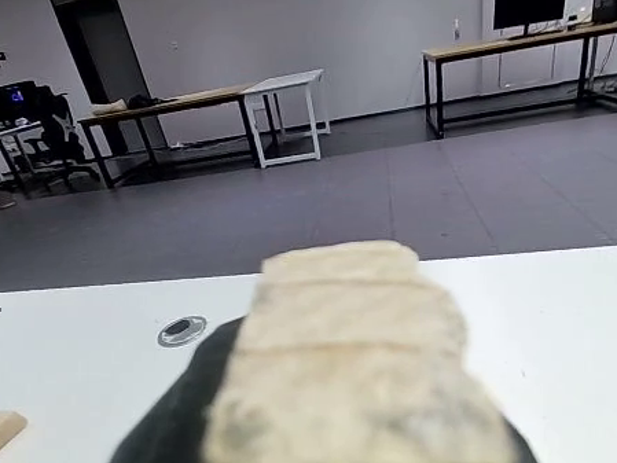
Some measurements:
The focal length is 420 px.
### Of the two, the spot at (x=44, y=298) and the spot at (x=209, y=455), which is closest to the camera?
Pretty sure it's the spot at (x=209, y=455).

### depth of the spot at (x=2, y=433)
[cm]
The camera is 33.8 cm from the spot at (x=2, y=433).

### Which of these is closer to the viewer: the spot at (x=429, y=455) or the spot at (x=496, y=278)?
The spot at (x=429, y=455).

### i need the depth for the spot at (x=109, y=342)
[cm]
Roughly 42.2 cm from the viewpoint.

